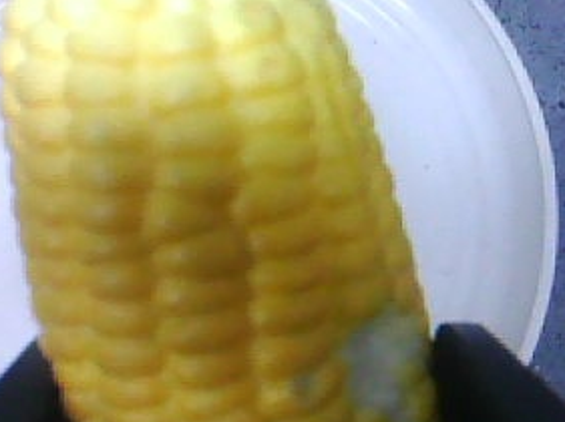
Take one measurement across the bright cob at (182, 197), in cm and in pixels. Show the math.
Physical span ≈ 3.7 cm
Edges: (20, 228), (383, 160)
Span in the image = √((383 - 20)² + (228 - 160)²) = 369 px
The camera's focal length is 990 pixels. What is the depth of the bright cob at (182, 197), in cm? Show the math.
Depth = focal length × physical span / span in the image = 990 × 3.7 / 369 = 9.9 cm
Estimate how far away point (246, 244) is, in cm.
9.4
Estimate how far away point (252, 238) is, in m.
0.09
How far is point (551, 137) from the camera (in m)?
0.27
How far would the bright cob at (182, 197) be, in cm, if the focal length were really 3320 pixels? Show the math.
Depth = focal length × physical span / span in the image = 3320 × 3.7 / 369 = 33.3 cm
